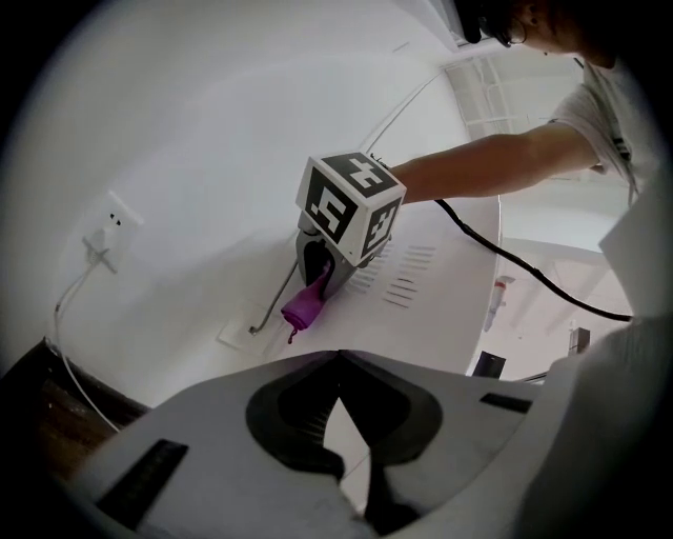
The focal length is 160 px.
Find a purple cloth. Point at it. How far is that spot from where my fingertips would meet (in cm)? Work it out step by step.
Where the fingertips would meet: at (348, 343), depth ≈ 11.0 cm
Purple cloth: at (302, 310), depth ≈ 22.0 cm
Forward = object depth - fingertip depth = 22.0 - 11.0 = 11.0 cm
Right of the fingertips ≈ -5.8 cm
Down from the fingertips ≈ 0.3 cm
Total distance = sqrt(forward^2 + right^2 + down^2) = sqrt(11.0^2 + (-5.8)^2 + 0.3^2) = 12.4 cm
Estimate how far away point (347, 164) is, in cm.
11.6
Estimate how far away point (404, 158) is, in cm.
44.7
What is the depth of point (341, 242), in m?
0.145
